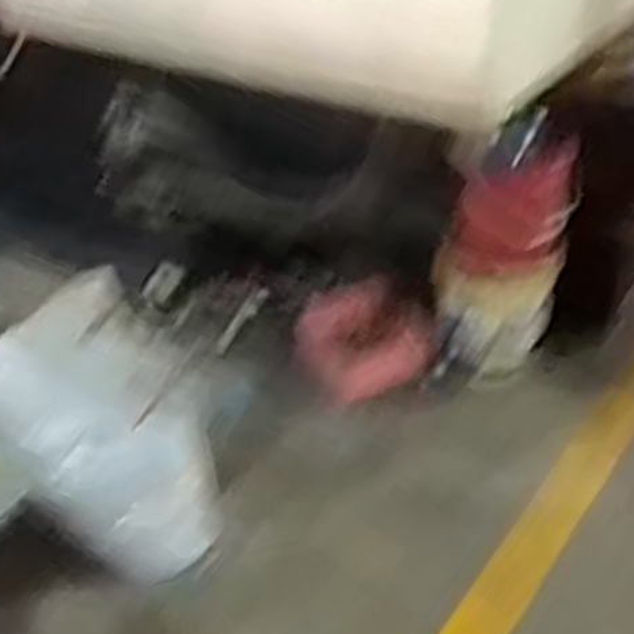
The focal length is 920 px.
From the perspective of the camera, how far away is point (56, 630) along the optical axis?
5.650 ft

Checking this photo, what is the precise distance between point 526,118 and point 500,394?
0.656 m

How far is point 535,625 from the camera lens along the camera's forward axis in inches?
65.20

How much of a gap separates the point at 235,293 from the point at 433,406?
0.636m

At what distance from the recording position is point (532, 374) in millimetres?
2301

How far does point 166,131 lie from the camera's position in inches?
87.27

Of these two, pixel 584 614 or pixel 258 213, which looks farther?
pixel 258 213

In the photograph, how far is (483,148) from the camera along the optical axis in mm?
2081

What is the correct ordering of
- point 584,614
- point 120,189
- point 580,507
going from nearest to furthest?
point 584,614
point 580,507
point 120,189

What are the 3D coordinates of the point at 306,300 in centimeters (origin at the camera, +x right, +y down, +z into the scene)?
(-3.0, -4.3, 250.1)

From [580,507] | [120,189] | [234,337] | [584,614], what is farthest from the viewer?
[234,337]

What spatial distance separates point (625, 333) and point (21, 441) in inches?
66.24

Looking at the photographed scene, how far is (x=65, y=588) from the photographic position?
177.1 cm

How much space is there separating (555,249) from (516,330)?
22.2 centimetres

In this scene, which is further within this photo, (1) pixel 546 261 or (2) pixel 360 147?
(2) pixel 360 147

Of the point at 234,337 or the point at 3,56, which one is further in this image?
the point at 234,337

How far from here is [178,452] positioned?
1789mm

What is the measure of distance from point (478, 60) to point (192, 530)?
3.362 feet

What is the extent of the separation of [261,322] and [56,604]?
98.0 cm

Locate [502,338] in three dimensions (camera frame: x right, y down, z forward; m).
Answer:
(0.450, 0.053, 2.225)

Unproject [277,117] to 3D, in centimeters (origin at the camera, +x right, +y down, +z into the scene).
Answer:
(-9.7, -48.8, 229.3)

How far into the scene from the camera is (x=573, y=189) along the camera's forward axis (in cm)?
205.7

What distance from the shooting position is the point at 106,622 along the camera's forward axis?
1.747 meters
